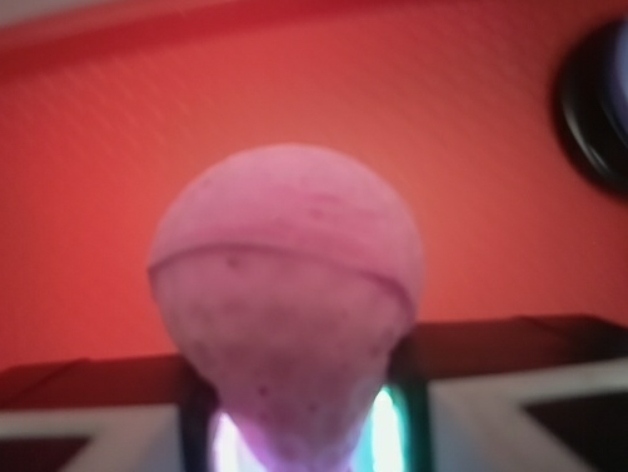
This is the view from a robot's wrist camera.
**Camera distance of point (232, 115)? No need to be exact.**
7 inches

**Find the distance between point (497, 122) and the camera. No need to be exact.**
7 inches

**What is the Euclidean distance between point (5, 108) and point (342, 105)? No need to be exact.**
6 inches

